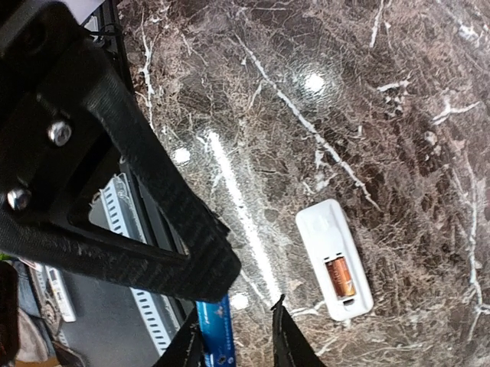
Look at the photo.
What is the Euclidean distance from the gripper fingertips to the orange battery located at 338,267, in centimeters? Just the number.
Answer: 18.7
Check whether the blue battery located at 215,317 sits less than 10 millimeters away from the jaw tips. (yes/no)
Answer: No.
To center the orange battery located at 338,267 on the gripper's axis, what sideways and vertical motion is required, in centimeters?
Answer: right: 10.2 / down: 9.7
